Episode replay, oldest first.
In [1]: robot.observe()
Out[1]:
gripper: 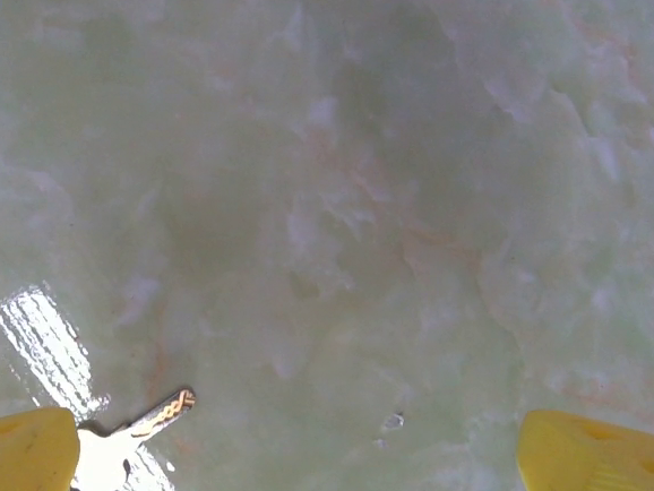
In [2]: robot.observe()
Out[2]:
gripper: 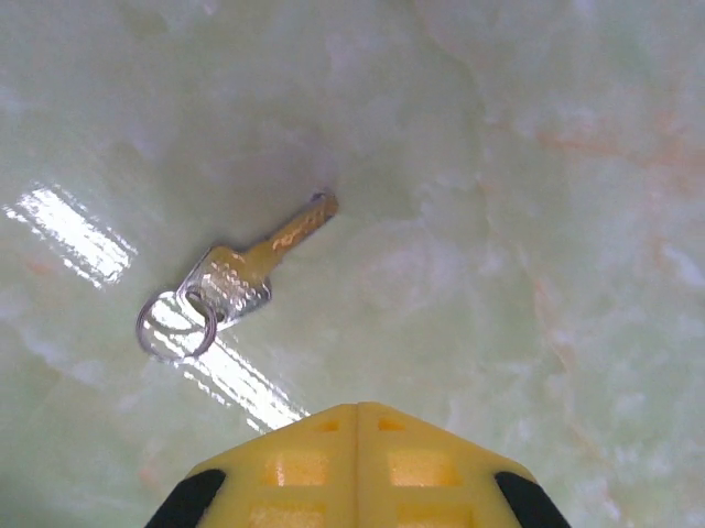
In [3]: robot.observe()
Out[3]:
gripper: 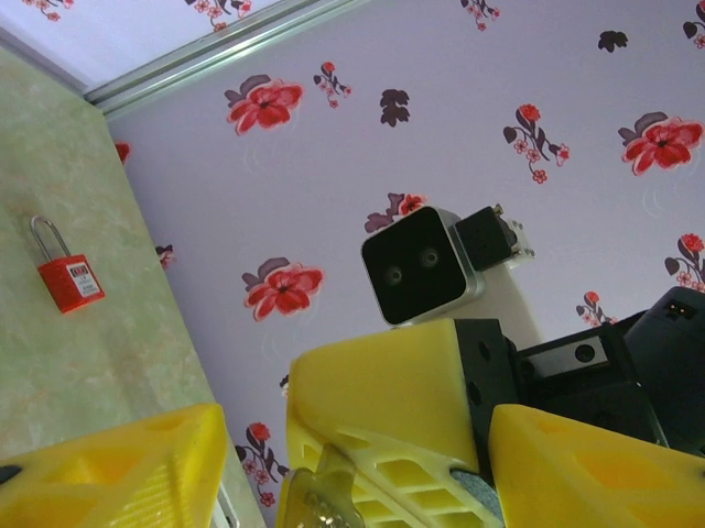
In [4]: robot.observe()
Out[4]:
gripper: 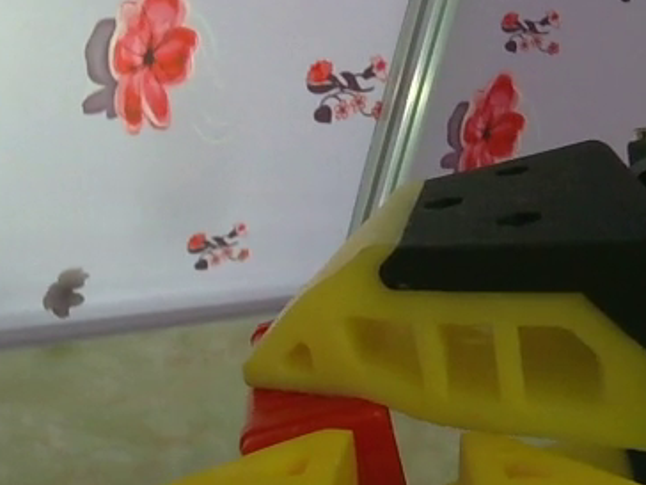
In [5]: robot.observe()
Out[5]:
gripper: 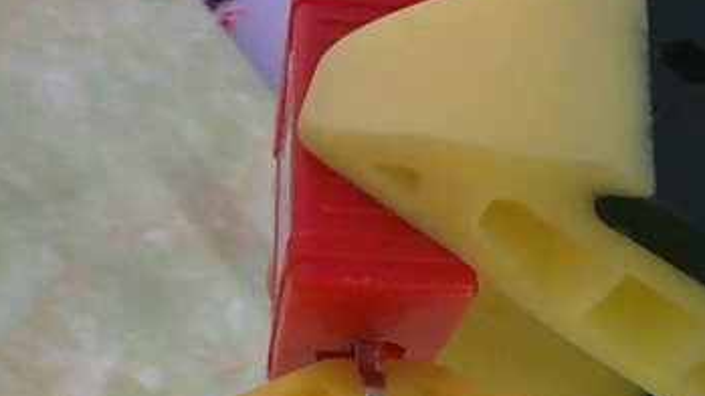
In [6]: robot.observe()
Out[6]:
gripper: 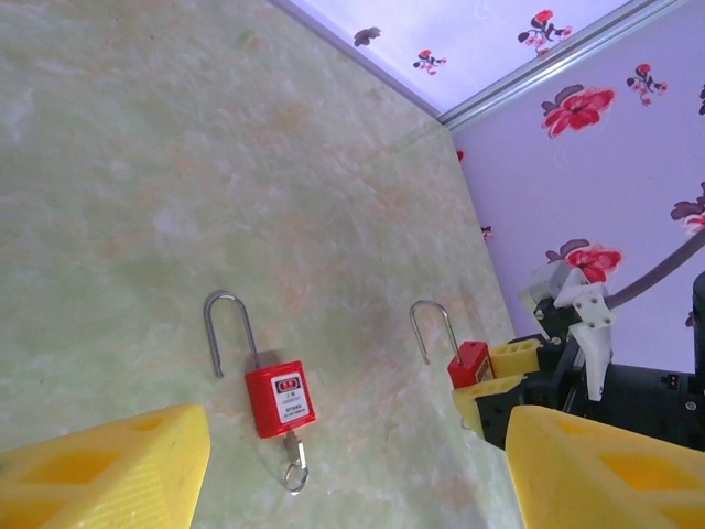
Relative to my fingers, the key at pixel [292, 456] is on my left.
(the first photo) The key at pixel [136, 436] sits 79 mm from the gripper's fingertips.
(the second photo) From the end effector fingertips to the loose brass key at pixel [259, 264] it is 51 mm.
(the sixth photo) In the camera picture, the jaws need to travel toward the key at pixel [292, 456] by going down.
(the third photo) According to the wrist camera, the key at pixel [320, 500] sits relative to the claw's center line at 17 mm down.
